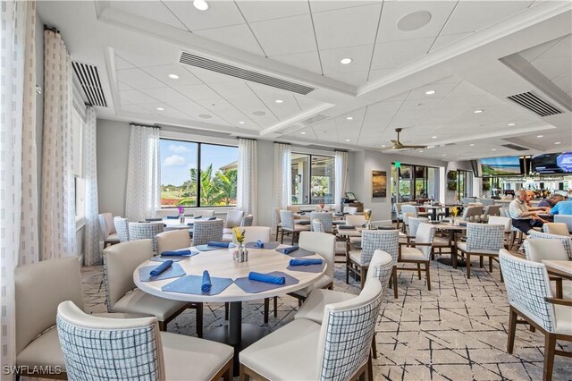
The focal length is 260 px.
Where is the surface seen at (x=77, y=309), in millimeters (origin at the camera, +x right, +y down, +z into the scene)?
(-836, 478, 1026)

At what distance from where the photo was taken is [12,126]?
1.59 metres

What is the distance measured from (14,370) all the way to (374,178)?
11.0m

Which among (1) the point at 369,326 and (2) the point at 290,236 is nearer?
(1) the point at 369,326

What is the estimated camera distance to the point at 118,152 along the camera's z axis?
606 cm

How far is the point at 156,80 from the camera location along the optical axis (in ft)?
13.0

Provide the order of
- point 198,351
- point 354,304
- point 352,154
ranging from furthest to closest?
1. point 352,154
2. point 198,351
3. point 354,304

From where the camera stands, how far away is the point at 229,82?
13.1ft

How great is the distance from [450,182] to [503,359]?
564 inches

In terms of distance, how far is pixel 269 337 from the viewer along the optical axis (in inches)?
62.9

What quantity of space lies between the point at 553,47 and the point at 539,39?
666 millimetres

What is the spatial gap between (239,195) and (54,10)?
227 inches

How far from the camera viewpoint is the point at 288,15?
248 centimetres

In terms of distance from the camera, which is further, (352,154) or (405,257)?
(352,154)

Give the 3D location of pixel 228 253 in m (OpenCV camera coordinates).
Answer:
(-0.58, 0.64, 2.58)

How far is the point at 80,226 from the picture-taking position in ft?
15.1

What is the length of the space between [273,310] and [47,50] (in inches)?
144

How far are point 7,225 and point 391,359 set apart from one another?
2.89m

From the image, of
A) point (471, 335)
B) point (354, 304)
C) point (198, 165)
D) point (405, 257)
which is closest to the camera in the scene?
point (354, 304)

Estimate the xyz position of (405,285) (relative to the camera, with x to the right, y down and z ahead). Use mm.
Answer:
(1829, 1459, 3926)

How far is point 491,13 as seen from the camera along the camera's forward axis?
2432mm

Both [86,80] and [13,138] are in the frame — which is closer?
[13,138]

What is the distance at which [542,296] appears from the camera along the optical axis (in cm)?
182
